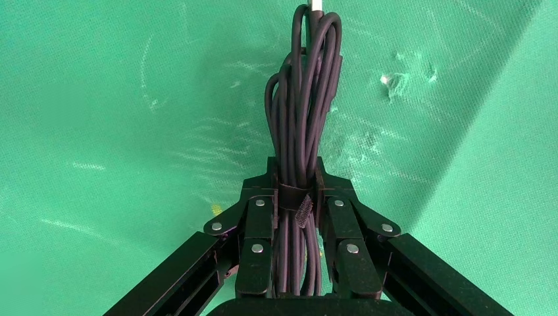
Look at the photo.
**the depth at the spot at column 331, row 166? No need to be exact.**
Approximately 6 inches.

